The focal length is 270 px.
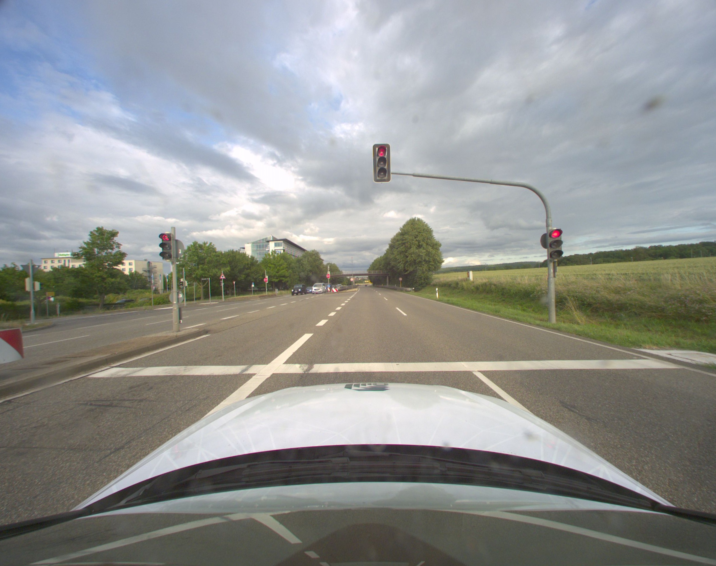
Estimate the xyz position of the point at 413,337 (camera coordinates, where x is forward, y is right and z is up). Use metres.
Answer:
(7.42, 1.40, -1.53)

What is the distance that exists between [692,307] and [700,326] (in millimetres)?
881

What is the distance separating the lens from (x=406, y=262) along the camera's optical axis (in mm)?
47808

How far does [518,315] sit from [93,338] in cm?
1643

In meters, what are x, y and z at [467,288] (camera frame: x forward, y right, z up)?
(27.89, 10.91, -0.78)

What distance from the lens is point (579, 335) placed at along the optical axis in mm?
7399

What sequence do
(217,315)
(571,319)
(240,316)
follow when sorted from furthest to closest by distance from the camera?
(217,315)
(240,316)
(571,319)

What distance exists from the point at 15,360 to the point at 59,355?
3.05m

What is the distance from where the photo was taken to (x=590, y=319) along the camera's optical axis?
1040 centimetres

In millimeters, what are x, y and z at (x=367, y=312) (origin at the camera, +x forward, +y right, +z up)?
(13639, 239, -1589)

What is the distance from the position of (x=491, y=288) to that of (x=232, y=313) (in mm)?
19561

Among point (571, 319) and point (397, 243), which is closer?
point (571, 319)

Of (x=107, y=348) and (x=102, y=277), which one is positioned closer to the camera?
(x=107, y=348)

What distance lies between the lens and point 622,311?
407 inches

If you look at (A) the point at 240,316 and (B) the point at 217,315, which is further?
(B) the point at 217,315

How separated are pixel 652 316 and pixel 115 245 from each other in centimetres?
6228

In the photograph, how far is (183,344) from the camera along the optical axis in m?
7.11

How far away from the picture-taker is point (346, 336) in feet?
25.6

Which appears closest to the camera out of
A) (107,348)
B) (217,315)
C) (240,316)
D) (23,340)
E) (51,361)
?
(23,340)

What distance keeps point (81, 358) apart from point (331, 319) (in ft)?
24.3

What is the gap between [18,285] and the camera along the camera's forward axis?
41.1 m

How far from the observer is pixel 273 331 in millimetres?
8966

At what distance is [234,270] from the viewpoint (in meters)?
55.1
